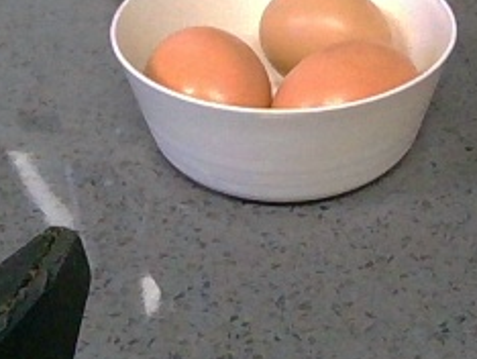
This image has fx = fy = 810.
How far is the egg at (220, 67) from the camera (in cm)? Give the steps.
Actual size ≈ 4.1 cm
Endpoints: (157, 46), (270, 84)
Size in pixels = √((270 − 157)² + (84 − 46)²) = 119 px
Distance from the camera = focal length × actual size / size in pixels = 810 × 4.1 / 119 = 27.9 cm
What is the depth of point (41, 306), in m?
0.087
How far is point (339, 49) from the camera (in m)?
0.277
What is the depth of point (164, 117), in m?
0.258
